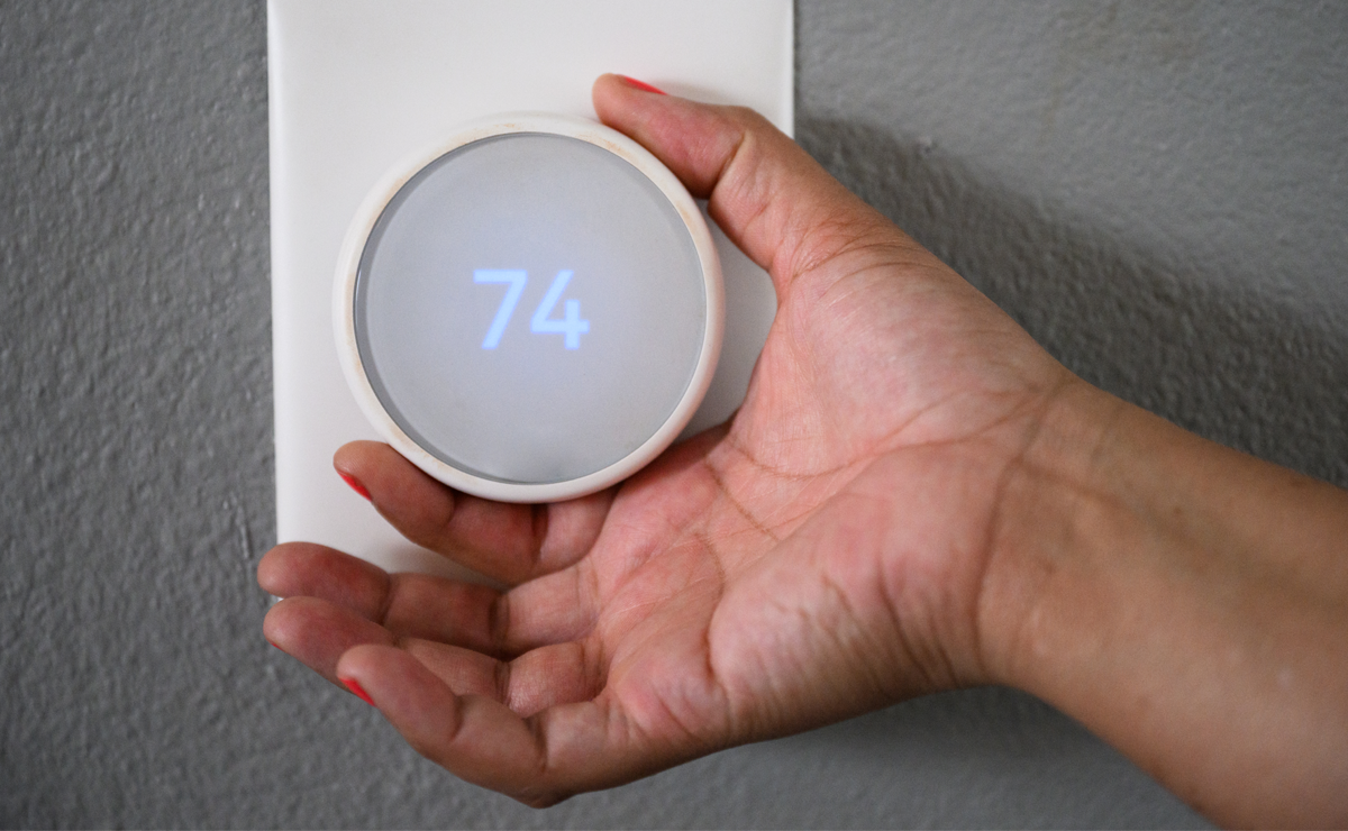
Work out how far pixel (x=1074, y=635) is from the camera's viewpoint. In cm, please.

Along the camera's viewing axis, pixel (x=1074, y=635) is 16.8 cm out.

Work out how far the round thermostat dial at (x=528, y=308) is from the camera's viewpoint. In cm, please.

Along the camera's viewing axis, the round thermostat dial at (x=528, y=308) is 20.4 cm out.

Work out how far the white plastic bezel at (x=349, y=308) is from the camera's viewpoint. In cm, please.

Along the camera's viewing axis, the white plastic bezel at (x=349, y=308) is 20.2 cm out.

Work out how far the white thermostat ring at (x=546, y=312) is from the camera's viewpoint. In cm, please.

Along the camera's viewing axis, the white thermostat ring at (x=546, y=312) is 20.4 cm out.

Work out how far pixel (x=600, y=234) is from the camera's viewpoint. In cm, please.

Along the camera's viewing axis, pixel (x=600, y=234) is 20.4 cm out.

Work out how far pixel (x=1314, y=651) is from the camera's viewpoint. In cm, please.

Along the camera's viewing axis, pixel (x=1314, y=651) is 16.1 cm out.

